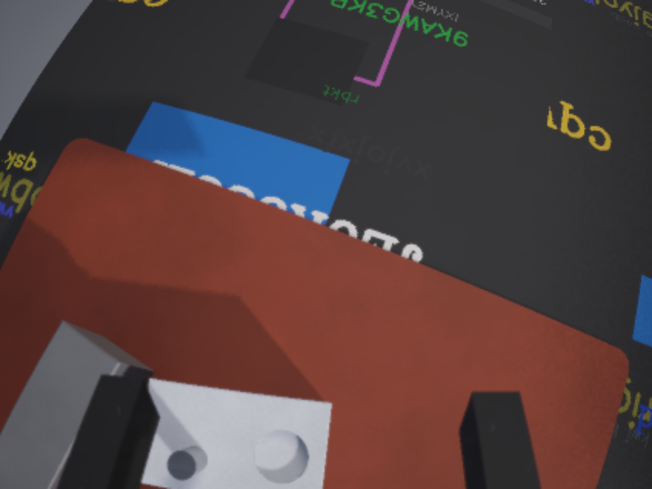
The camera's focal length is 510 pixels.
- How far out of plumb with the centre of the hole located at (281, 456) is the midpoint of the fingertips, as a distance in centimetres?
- 1.9 cm
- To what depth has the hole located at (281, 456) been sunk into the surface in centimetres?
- 0.4 cm
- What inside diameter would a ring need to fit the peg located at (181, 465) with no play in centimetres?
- 1.0 cm
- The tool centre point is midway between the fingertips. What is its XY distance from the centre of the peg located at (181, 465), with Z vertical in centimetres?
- 4.3 cm
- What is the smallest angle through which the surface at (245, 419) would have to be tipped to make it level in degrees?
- 0 deg
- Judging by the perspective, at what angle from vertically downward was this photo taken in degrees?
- 19 deg
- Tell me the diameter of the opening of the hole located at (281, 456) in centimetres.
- 1.9 cm
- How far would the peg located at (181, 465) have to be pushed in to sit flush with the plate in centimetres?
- 2.0 cm
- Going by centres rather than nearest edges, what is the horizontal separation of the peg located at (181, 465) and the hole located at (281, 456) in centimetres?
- 3.1 cm
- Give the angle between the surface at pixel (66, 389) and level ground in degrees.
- 0 deg
